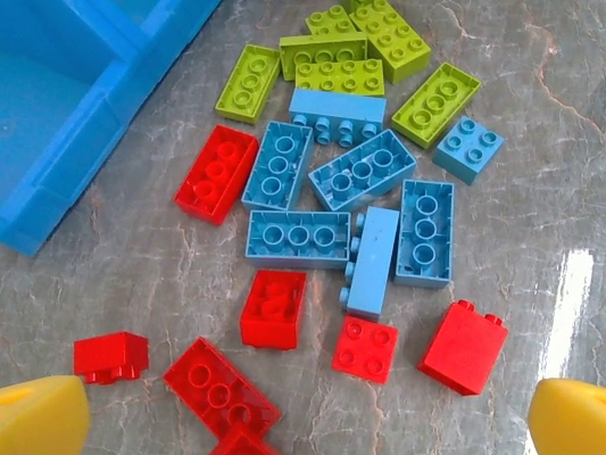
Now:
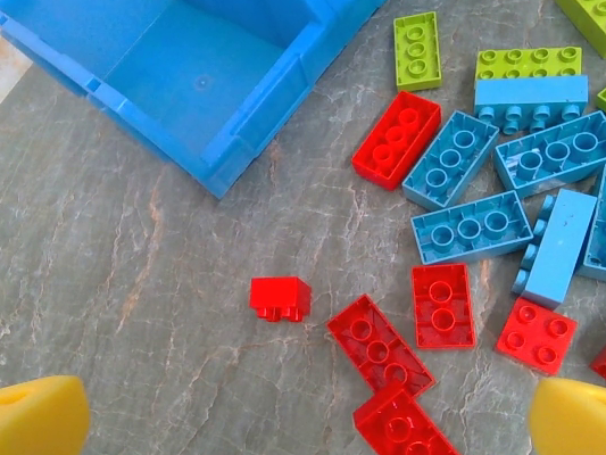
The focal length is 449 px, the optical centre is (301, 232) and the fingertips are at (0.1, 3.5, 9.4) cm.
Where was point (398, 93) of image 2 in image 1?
[215, 128]
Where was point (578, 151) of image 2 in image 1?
[378, 167]
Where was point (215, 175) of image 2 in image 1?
[20, 232]
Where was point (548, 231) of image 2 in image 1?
[362, 247]
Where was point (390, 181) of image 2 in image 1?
[215, 216]
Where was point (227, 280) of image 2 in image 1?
[52, 346]
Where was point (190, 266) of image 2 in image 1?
[5, 338]
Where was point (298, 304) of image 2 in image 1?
[132, 360]
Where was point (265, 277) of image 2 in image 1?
[92, 337]
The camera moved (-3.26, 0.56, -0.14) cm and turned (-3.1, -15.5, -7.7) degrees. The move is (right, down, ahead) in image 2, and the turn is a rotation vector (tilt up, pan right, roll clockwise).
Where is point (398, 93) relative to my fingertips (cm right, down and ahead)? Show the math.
Same point in image 1: (215, 128)
Lens distortion: small
Corrected for the turn = (215, 128) rotated by (3.1, 15.5, 7.7) degrees = (353, 101)
Parallax in x = 353 - 398 = -45 px
Pixels from centre = 353 - 301 = 52 px
Depth = (focal length * move right - pixels from centre * move ahead) / parallax = (449 * (-3.26) - 52 * (-0.14)) / (-45) = (-1463.74 - (-7.28)) / (-45) = -1456.46 / (-45) = 32.4 cm
Right of the camera = (x - centre x) * depth / focal length = (398 - 301) * 32.4 / 449 = 7.0 cm
Down from the camera = (y - centre y) * depth / focal length = (93 - 232) * 32.4 / 449 = -10.0 cm
From the fingertips = (right, down, depth) - fingertips = (7.0, -10.0, 32.4) - (0.1, 3.5, 9.4) = (6.9, -13.5, 23.0) cm
Between the fingers? no
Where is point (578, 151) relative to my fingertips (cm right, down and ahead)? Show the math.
Same point in image 1: (378, 167)
Lens distortion: small
Corrected for the turn = (378, 167) rotated by (3.1, 15.5, 7.7) degrees = (525, 155)
Parallax in x = 525 - 578 = -53 px
Pixels from centre = 525 - 301 = 224 px
Depth = (focal length * move right - pixels from centre * move ahead) / parallax = (449 * (-3.26) - 224 * (-0.14)) / (-53) = (-1463.74 - (-31.36)) / (-53) = -1432.38 / (-53) = 27.0 cm
Right of the camera = (x - centre x) * depth / focal length = (578 - 301) * 27.0 / 449 = 16.7 cm
Down from the camera = (y - centre y) * depth / focal length = (151 - 232) * 27.0 / 449 = -4.9 cm
From the fingertips = (right, down, depth) - fingertips = (16.7, -4.9, 27.0) - (0.1, 3.5, 9.4) = (16.6, -8.4, 17.6) cm
Between the fingers? no
